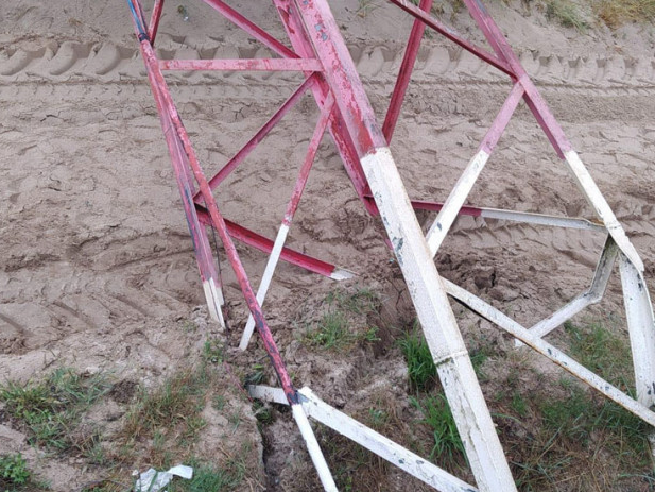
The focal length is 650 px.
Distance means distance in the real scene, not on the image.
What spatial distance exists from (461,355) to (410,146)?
275 cm

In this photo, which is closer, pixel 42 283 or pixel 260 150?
pixel 42 283

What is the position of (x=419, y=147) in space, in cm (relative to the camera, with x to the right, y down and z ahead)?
(63, -67, 446)

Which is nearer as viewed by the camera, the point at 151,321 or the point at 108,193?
the point at 151,321

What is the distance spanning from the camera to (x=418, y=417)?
2.61 m

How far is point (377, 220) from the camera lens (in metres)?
3.79

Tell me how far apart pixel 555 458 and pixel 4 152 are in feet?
10.7

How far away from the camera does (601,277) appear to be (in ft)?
8.87

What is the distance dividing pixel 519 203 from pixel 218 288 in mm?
2185

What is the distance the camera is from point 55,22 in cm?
448

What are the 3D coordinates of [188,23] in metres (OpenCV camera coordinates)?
(-1.00, -1.60, 4.70)

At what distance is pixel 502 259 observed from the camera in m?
3.67

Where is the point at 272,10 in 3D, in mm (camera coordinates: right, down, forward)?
(-420, -1793, 4960)

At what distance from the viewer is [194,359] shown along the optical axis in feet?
8.74

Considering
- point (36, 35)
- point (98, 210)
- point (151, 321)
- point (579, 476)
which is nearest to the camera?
point (579, 476)

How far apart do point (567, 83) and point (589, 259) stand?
7.16 ft

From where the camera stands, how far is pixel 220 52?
15.1 ft

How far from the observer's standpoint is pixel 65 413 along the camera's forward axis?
7.70ft

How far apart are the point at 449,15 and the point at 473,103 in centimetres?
99

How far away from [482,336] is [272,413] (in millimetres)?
1046

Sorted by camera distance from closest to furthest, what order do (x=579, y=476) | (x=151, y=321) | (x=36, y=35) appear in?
(x=579, y=476)
(x=151, y=321)
(x=36, y=35)

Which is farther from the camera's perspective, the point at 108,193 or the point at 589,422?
the point at 108,193

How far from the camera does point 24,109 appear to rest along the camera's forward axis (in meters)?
3.96
